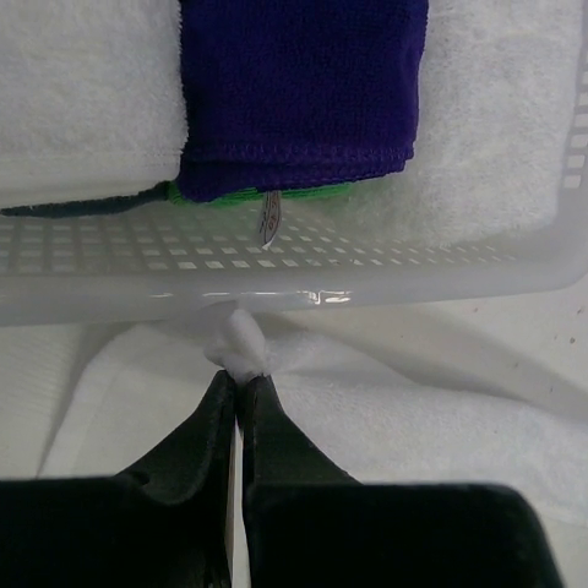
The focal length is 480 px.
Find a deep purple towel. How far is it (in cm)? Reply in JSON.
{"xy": [303, 86], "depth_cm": 13.1}
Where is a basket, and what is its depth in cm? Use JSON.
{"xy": [152, 262], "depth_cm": 17.0}
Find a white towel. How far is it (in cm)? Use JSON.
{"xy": [14, 103], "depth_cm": 9.5}
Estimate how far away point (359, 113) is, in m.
0.136
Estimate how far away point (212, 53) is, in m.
0.133
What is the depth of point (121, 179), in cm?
11.5
